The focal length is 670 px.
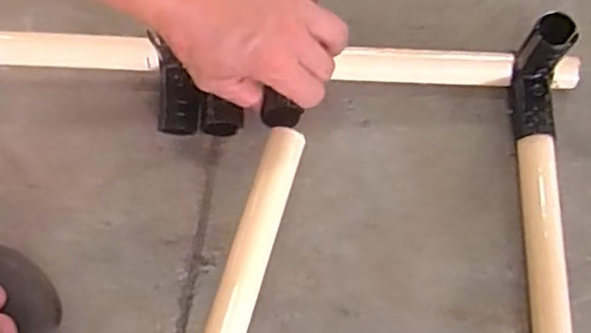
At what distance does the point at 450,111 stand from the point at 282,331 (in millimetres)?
236

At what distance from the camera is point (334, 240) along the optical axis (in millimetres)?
535

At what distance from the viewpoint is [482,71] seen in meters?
0.56

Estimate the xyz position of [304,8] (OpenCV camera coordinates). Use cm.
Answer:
(0.6, -11.0, 46.7)

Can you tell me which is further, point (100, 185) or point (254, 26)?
point (100, 185)

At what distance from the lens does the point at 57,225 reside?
540 mm

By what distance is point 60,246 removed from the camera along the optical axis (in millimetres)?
533

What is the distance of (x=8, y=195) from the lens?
55.1cm

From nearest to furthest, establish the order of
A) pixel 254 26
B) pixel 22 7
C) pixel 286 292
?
1. pixel 254 26
2. pixel 286 292
3. pixel 22 7

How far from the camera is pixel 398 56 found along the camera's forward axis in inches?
22.26

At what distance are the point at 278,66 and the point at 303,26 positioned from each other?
0.04 meters

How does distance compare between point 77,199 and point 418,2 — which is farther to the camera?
point 418,2

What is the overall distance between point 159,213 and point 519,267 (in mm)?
291

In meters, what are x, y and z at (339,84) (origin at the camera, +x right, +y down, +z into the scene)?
(0.038, -0.071, 0.577)

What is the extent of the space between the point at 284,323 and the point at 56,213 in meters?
0.20

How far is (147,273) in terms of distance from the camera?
0.52 meters

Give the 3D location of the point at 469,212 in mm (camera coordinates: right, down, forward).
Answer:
(143, 38, 550)

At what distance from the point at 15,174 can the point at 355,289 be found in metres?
0.29

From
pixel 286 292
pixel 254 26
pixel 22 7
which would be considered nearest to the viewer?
pixel 254 26

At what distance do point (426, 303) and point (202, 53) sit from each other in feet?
0.84

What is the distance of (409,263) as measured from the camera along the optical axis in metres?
0.53

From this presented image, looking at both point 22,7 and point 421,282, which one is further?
point 22,7

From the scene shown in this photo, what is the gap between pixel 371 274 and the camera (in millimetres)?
528
